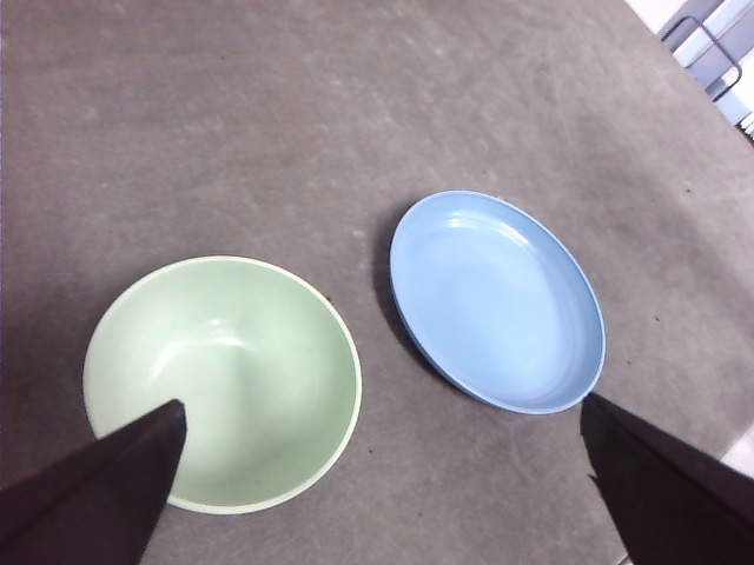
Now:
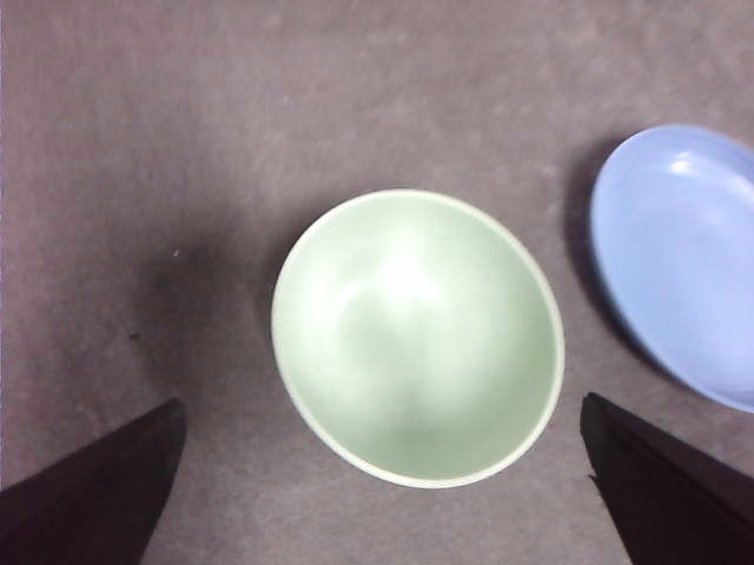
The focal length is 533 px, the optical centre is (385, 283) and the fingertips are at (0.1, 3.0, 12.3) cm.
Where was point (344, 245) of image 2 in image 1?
[159, 310]
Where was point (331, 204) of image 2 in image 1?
[145, 274]
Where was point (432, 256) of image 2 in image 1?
[249, 312]
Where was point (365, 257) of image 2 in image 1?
[183, 319]
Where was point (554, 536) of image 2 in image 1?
[378, 549]
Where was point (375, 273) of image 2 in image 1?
[194, 334]
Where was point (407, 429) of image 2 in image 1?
[232, 471]
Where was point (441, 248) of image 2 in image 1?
[256, 305]
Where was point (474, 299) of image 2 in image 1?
[289, 346]
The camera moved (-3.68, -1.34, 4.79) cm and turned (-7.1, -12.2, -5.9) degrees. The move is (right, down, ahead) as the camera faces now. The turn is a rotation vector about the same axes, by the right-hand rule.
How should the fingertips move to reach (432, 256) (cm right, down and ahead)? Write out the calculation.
Same point in image 1: (249, 312)
Lens distortion: small
With the camera's turn undone = (249, 312) rotated by (7.1, 12.2, 5.9) degrees = (366, 238)
Disparity in x = 366 - 432 = -66 px
Pixels from centre = 366 - 385 = -19 px
Depth = (focal length * move right - pixels from centre * move ahead) / disparity = (533 * (-3.68) - (-19) * 4.79) / (-66) = (-1961.44 - (-91.01)) / (-66) = -1870.43 / (-66) = 28.3 cm
Right of the camera = (x - centre x) * depth / focal length = (432 - 385) * 28.3 / 533 = 2.5 cm
Down from the camera = (y - centre y) * depth / focal length = (256 - 283) * 28.3 / 533 = -1.4 cm
From the fingertips = (right, down, depth) - fingertips = (2.5, -1.4, 28.3) - (0.1, 3.0, 12.3) = (2.4, -4.4, 16.0) cm
If I closed now, would that point be between the fingertips? no
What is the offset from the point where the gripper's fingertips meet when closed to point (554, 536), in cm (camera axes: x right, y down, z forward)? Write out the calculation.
Same point in image 1: (378, 549)
Lens distortion: small
With the camera's turn undone = (378, 549) rotated by (7.1, 12.2, 5.9) degrees = (467, 478)
Disparity in x = 467 - 554 = -87 px
Pixels from centre = 467 - 385 = 82 px
Depth = (focal length * move right - pixels from centre * move ahead) / disparity = (533 * (-3.68) - 82 * 4.79) / (-87) = (-1961.44 - 392.78) / (-87) = -2354.22 / (-87) = 27.1 cm
Right of the camera = (x - centre x) * depth / focal length = (554 - 385) * 27.1 / 533 = 8.6 cm
Down from the camera = (y - centre y) * depth / focal length = (536 - 283) * 27.1 / 533 = 12.9 cm
From the fingertips = (right, down, depth) - fingertips = (8.6, 12.9, 27.1) - (0.1, 3.0, 12.3) = (8.5, 9.9, 14.8) cm
If I closed now, would that point be between the fingertips? no
